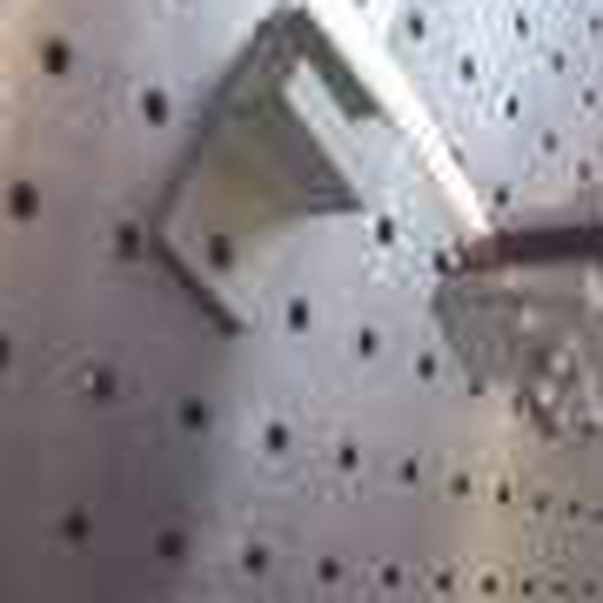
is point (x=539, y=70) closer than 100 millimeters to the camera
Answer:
nope
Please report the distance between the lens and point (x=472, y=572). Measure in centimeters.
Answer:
22.8 centimeters
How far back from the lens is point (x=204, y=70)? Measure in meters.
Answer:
0.164 meters
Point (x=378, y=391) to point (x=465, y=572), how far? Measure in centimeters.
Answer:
6.5 centimeters
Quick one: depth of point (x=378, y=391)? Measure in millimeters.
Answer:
200 millimeters
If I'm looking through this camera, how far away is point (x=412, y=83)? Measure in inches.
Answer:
8.1 inches
